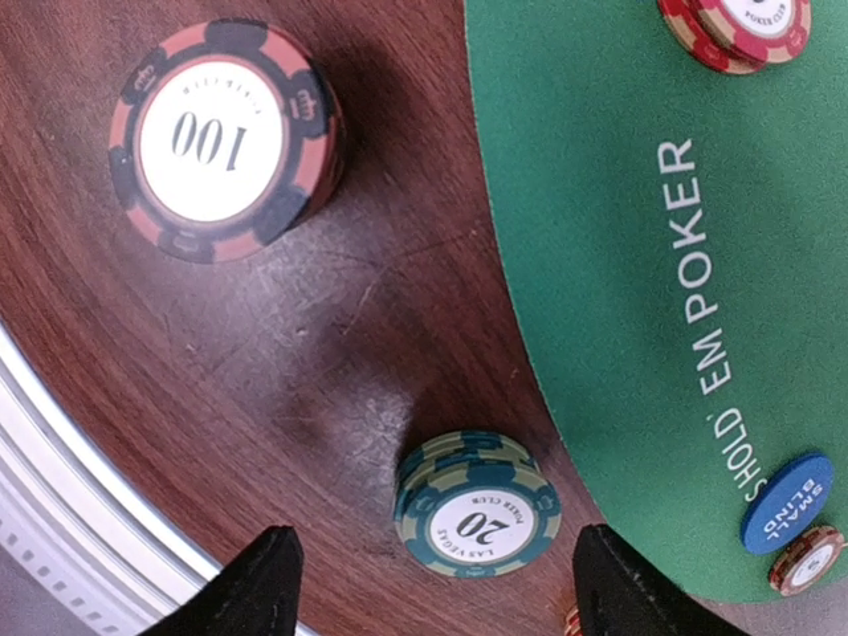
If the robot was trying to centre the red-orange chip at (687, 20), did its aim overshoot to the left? Yes
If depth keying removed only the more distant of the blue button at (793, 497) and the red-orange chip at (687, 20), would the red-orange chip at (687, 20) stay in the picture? Yes
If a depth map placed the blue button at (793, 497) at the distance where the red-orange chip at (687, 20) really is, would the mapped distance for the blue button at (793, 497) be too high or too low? Too low
